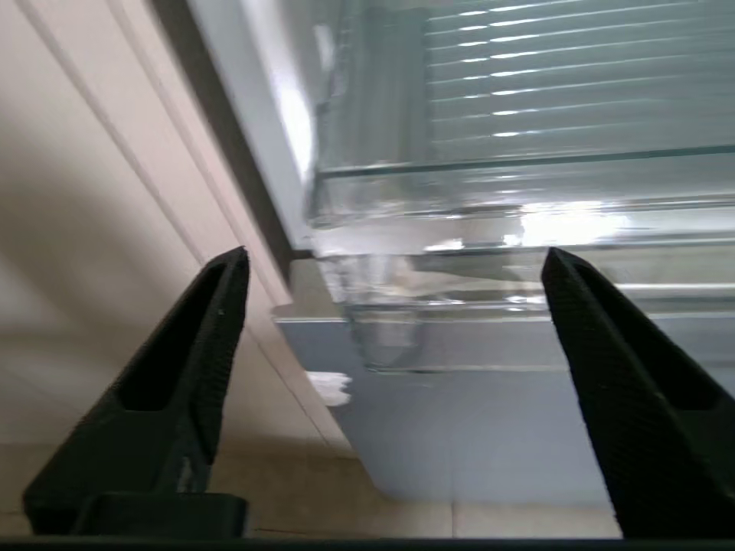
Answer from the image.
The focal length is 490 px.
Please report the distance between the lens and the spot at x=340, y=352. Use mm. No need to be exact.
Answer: About 451mm
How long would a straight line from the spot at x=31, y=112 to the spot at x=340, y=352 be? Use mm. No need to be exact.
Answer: About 302mm
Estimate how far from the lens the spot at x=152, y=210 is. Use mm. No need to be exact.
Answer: About 429mm
